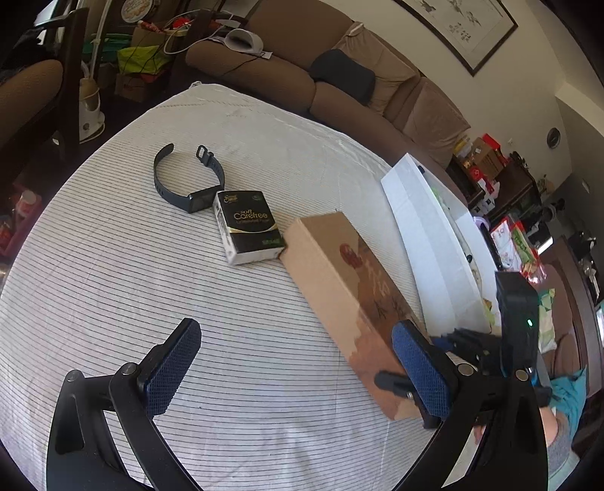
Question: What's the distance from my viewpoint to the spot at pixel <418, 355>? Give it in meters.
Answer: 0.083 meters or so.

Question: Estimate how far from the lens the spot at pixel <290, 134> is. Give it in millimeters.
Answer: Depth: 425 millimeters.

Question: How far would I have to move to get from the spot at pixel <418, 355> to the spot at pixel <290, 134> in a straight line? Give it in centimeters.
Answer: Close to 44.6 centimeters.

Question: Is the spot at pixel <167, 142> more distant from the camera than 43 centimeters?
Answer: no

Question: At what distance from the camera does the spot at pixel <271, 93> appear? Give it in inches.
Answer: Maybe 31.7 inches.

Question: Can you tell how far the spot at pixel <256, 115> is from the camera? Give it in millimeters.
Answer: Roughly 405 millimeters.

